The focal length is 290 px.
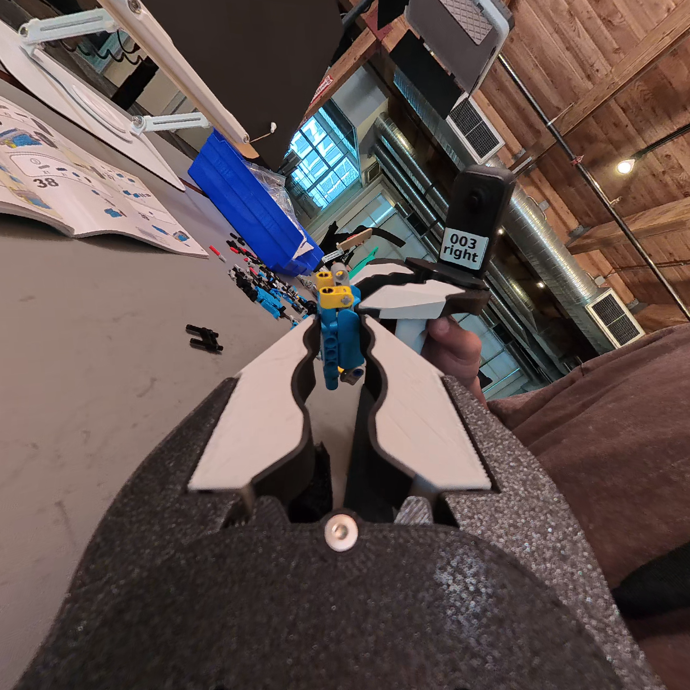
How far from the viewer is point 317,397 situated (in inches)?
14.65

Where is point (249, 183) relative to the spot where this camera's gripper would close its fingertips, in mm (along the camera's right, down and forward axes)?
(-190, -305, 420)

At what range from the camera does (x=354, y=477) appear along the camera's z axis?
0.945ft

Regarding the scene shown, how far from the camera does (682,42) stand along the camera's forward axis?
1913 millimetres

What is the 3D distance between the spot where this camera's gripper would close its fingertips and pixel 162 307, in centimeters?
17.3

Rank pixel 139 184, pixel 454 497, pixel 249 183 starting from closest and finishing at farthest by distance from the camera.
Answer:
pixel 454 497 < pixel 139 184 < pixel 249 183

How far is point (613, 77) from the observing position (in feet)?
7.039

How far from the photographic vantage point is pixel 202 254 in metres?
0.366

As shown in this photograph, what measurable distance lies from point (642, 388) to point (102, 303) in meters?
0.444

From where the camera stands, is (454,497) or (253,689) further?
(454,497)

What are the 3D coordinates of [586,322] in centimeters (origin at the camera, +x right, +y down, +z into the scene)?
(295.3, -27.0, 353.7)

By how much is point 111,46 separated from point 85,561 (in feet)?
14.507

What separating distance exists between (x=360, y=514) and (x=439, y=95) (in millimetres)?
1036

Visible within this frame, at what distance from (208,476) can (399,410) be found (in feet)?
0.164

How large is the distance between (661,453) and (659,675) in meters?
0.133

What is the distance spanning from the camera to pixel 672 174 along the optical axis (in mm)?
2492

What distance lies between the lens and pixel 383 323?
20.9 centimetres

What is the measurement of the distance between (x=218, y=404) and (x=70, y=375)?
116 millimetres

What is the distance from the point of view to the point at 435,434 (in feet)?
0.245

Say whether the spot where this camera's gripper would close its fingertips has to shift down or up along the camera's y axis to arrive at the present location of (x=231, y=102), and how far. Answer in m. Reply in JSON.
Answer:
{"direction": "up", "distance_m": 0.335}

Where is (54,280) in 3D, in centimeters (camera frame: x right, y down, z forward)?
(-17.2, -3.8, 17.1)

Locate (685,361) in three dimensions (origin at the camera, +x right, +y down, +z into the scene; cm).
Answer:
(30.8, 1.5, 26.2)

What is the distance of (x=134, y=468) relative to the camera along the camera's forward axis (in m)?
0.138

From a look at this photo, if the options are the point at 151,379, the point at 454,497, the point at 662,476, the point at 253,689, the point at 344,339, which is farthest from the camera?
the point at 662,476

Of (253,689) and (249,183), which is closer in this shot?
(253,689)

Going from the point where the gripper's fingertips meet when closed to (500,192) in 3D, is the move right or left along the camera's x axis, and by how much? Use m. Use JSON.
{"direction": "right", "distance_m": 0.117}

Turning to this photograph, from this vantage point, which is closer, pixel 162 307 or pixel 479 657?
pixel 479 657
